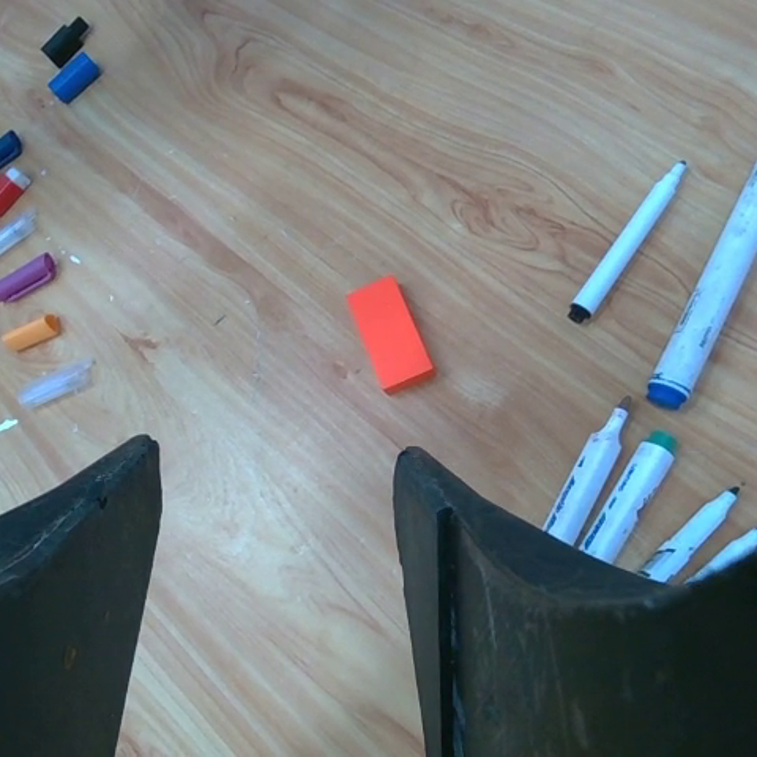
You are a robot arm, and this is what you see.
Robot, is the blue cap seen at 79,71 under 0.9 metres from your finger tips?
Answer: Yep.
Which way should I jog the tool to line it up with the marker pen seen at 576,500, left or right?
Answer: Going by the photo, right.
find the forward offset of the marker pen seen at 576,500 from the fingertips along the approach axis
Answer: Roughly 51 millimetres ahead of the tips.
